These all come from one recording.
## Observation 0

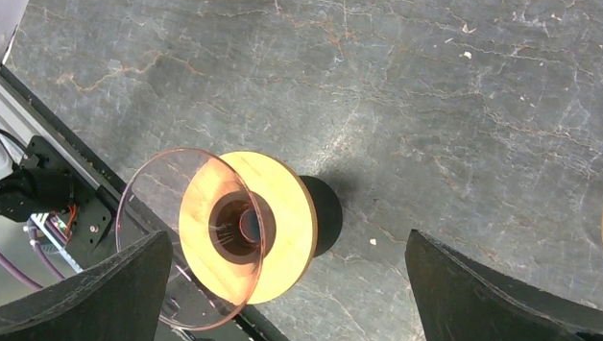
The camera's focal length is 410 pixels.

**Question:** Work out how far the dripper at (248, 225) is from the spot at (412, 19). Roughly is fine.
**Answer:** ~0.26 meters

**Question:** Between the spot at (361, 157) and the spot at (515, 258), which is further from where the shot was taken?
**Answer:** I think the spot at (361, 157).

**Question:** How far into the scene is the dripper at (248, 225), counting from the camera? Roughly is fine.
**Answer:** Somewhere near 0.34 meters.

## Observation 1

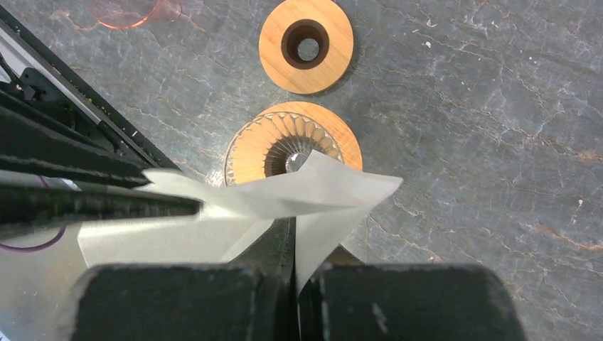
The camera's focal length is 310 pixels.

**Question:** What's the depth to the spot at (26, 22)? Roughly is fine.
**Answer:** I'd say 0.49 meters.

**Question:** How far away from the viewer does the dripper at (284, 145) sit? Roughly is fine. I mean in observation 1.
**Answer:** The dripper at (284, 145) sits about 0.28 meters away.

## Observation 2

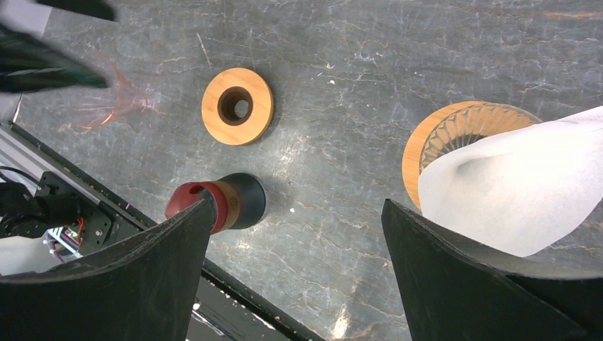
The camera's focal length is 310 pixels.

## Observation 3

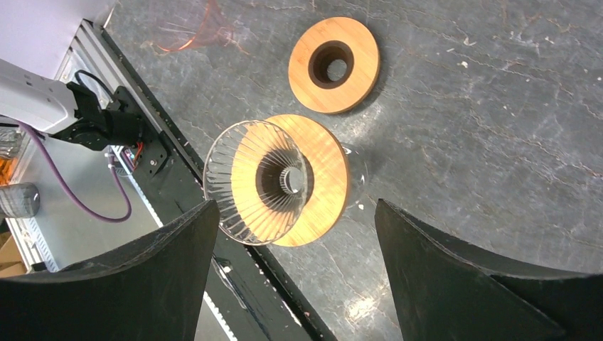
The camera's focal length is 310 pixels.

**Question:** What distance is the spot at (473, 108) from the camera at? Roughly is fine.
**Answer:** Close to 0.34 meters.

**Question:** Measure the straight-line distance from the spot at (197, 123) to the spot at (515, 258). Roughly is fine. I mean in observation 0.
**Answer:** Around 0.38 meters, point to point.

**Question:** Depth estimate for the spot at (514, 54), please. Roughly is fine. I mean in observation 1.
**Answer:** Maybe 0.36 meters.

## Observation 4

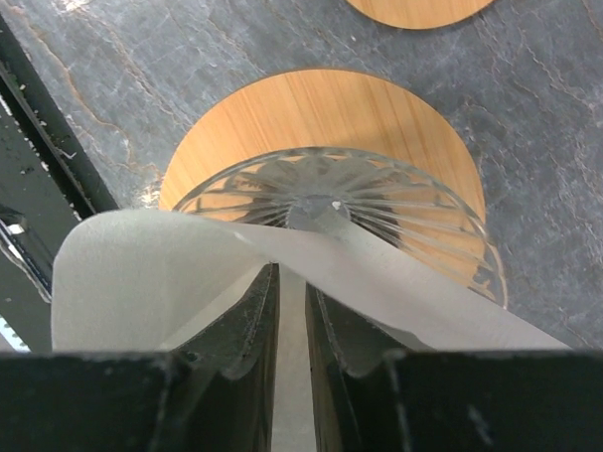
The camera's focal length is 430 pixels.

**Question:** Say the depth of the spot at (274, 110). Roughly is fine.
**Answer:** It's 0.14 meters away.

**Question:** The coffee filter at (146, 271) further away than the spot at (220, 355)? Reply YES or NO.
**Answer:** YES.

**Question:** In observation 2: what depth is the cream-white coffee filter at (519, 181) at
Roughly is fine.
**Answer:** Its depth is about 0.19 meters.

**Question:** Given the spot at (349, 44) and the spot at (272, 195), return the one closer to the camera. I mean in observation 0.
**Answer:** The nearer one is the spot at (272, 195).

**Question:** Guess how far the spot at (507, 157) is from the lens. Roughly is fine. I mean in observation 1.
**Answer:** I'd estimate 0.38 meters.

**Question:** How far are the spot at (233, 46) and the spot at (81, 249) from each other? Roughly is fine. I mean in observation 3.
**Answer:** roughly 0.57 meters

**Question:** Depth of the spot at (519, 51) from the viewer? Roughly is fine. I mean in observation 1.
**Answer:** 0.36 meters.

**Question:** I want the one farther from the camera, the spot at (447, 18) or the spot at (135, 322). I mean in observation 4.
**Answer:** It's the spot at (447, 18).

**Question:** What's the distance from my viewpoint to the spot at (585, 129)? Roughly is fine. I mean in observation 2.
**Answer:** Approximately 0.17 meters.

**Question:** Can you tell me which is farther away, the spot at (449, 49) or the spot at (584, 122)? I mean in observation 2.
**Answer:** Probably the spot at (449, 49).

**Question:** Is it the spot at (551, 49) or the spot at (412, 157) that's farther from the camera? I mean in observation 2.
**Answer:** I'd go with the spot at (551, 49).

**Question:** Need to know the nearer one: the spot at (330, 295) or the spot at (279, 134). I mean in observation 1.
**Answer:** The spot at (330, 295) is the nearer one.

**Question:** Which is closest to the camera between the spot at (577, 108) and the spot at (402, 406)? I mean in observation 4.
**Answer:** It's the spot at (402, 406).

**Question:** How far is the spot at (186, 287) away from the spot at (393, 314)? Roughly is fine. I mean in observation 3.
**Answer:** 0.34 meters

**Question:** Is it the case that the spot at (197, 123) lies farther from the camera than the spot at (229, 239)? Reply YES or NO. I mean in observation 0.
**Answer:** YES.

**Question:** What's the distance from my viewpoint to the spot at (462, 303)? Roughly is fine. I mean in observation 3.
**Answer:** Close to 0.07 meters.

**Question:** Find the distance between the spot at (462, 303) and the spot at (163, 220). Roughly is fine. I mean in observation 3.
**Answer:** About 0.56 meters.

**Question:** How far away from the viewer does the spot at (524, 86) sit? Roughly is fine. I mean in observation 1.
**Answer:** Roughly 0.37 meters from the viewpoint.

